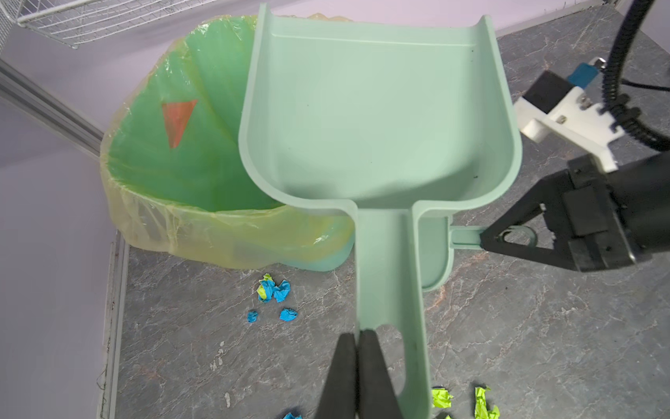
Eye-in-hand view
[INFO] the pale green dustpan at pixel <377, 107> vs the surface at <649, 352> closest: the pale green dustpan at pixel <377, 107>
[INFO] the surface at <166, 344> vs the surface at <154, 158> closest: the surface at <154, 158>
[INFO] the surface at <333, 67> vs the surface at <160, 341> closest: the surface at <333, 67>
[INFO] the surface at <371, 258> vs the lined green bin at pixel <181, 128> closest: the surface at <371, 258>
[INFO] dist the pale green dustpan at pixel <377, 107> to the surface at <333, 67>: 0.03 m
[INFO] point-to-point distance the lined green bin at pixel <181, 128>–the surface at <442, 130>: 0.29 m
